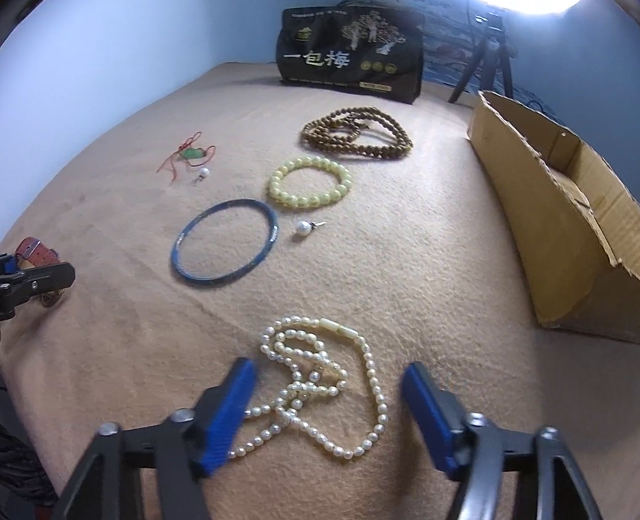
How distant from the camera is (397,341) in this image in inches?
4.49

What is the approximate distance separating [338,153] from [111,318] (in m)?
0.206

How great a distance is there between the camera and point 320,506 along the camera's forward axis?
0.072 m

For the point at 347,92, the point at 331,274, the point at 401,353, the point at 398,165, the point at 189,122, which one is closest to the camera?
the point at 401,353

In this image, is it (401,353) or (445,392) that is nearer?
(445,392)

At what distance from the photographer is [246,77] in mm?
458

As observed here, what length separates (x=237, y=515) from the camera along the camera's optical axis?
68mm

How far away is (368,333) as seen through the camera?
0.117 meters

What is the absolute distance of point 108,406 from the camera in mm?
91

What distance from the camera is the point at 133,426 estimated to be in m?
0.087

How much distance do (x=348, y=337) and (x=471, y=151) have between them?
246mm

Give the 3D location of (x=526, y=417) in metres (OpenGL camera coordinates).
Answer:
(0.098, -0.070, -0.085)

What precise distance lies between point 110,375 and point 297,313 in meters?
0.107

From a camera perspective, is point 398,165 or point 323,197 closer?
point 323,197

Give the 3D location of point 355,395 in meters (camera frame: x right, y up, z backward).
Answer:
(0.014, -0.054, -0.100)

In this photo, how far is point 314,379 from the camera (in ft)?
0.338

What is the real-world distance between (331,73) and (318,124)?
0.620ft

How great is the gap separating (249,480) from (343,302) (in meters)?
0.090

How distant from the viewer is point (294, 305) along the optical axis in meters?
0.127

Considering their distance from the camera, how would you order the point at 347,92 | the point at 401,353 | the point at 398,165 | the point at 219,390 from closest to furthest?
the point at 219,390 → the point at 401,353 → the point at 398,165 → the point at 347,92

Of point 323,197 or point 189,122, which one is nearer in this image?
point 323,197

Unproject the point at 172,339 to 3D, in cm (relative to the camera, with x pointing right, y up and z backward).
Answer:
(-7.3, -3.7, -11.6)

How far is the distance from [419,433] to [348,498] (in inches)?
1.54
